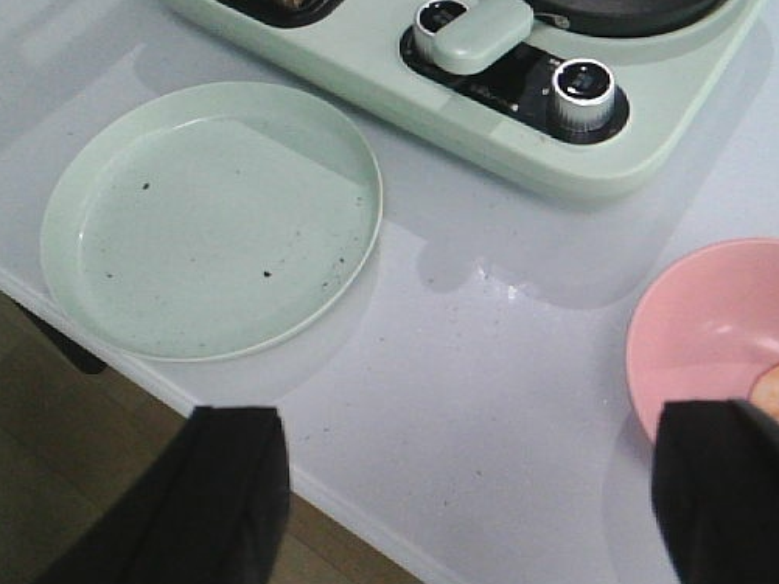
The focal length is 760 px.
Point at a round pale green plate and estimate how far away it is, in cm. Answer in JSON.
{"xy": [212, 221], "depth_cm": 43.7}
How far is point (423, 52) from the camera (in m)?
0.42
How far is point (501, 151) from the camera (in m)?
0.40
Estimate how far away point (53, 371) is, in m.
1.29
